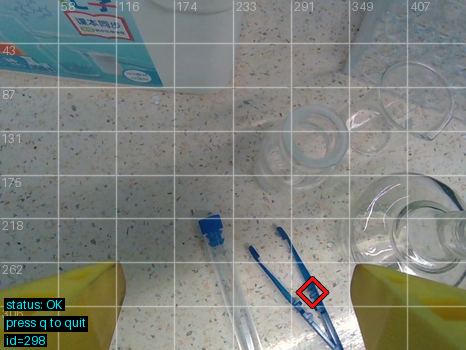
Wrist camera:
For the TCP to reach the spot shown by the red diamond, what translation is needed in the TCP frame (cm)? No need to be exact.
right by 5 cm; down by 9 cm; forward by 7 cm
